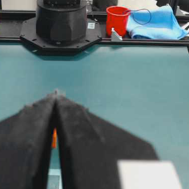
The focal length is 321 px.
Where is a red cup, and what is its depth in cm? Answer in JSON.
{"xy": [118, 19], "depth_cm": 77.6}
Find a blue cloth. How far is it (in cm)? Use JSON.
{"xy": [156, 22], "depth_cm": 84.1}
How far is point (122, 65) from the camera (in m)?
0.693
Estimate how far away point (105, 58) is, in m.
0.720
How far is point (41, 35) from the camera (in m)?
0.712
